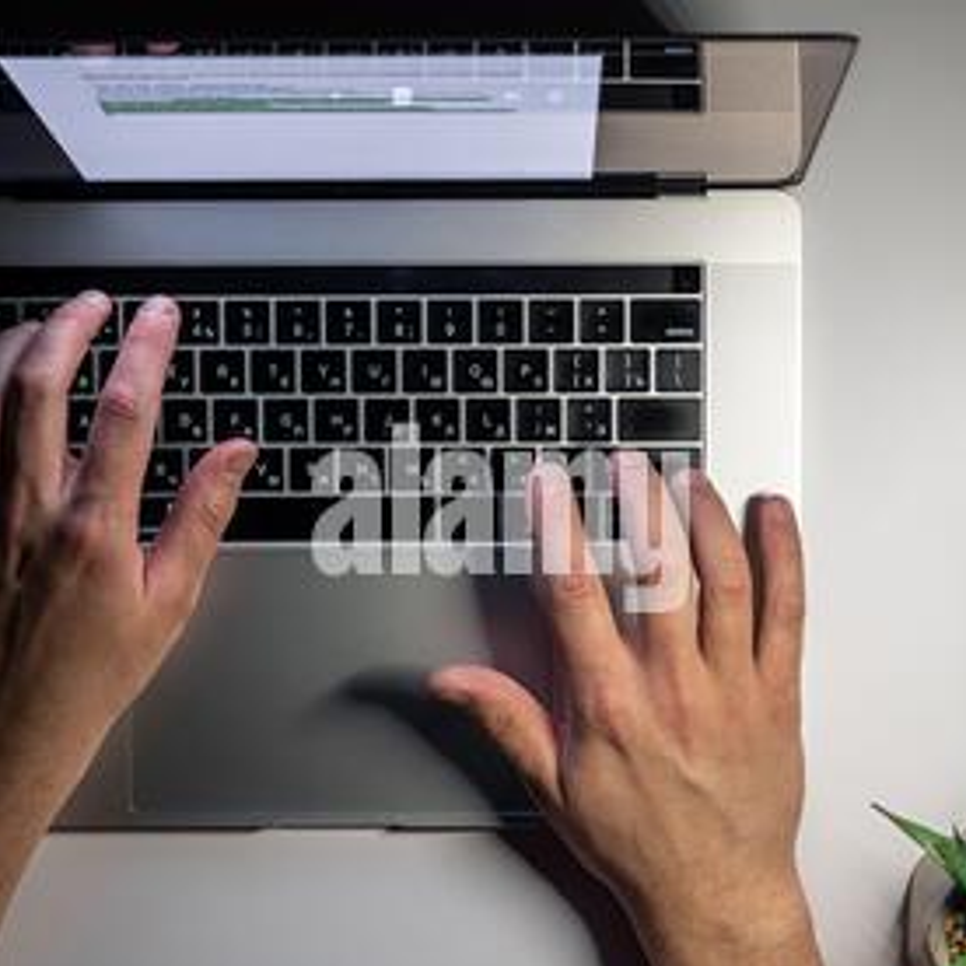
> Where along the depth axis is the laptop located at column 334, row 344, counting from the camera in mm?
Approx. 850 millimeters
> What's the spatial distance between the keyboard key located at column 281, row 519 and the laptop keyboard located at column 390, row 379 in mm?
Approx. 65 millimeters
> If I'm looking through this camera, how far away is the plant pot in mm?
Approx. 855 millimeters
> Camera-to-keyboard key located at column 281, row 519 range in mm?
Approx. 854 millimeters
